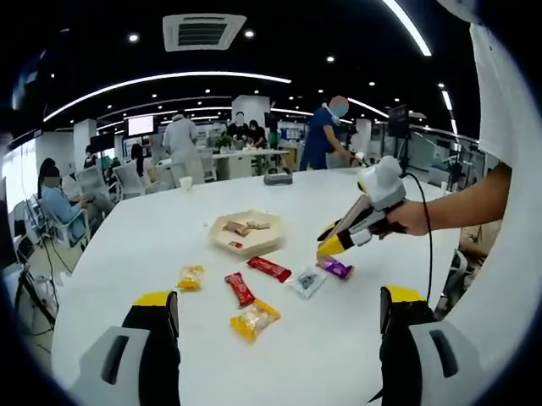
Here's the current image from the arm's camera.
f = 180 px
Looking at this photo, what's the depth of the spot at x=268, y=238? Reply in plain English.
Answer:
The distance between the camera and the spot at x=268, y=238 comes out to 0.48 metres.
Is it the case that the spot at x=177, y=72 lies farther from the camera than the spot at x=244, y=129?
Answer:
No.
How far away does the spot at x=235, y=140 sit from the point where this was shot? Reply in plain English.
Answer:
The depth of the spot at x=235, y=140 is 3.64 metres.
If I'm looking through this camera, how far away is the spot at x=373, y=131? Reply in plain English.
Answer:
The depth at the spot at x=373, y=131 is 5.13 metres.
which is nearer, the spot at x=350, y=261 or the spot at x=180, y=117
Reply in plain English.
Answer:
For the spot at x=350, y=261 versus the spot at x=180, y=117, closer to the camera is the spot at x=350, y=261.
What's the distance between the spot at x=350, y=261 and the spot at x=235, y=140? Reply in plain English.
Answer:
The vector from the spot at x=350, y=261 to the spot at x=235, y=140 has a length of 3.76 metres.
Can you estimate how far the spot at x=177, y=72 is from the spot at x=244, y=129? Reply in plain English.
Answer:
The distance from the spot at x=244, y=129 to the spot at x=177, y=72 is 2.15 metres.
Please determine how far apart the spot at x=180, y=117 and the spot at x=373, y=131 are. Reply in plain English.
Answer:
The distance separating the spot at x=180, y=117 and the spot at x=373, y=131 is roughly 5.81 metres.
